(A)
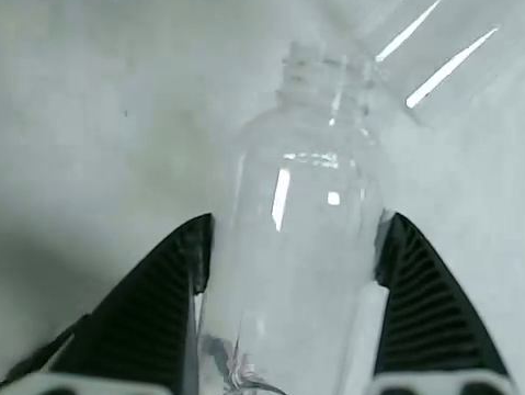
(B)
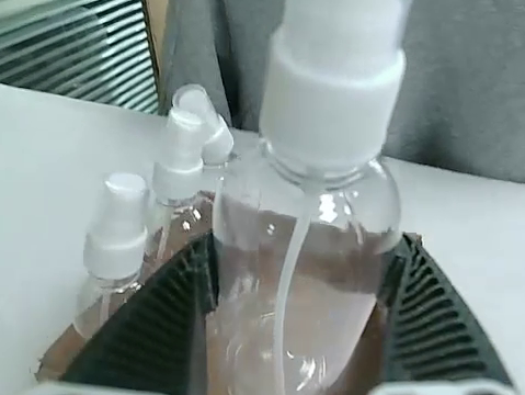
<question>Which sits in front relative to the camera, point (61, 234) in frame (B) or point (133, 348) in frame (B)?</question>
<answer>point (133, 348) in frame (B)</answer>
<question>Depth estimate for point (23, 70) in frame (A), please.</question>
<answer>It's roughly 193 millimetres from the lens.</answer>
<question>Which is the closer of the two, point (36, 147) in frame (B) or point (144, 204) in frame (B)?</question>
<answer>Point (144, 204) in frame (B) is nearer.</answer>
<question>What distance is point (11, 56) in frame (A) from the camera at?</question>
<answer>I'd estimate 191 millimetres.</answer>
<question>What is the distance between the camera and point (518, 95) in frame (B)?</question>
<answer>That's 411 millimetres.</answer>
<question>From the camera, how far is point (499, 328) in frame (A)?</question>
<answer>Maybe 224 millimetres.</answer>
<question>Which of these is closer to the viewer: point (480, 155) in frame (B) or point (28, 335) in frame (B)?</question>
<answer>Point (28, 335) in frame (B), I think.</answer>
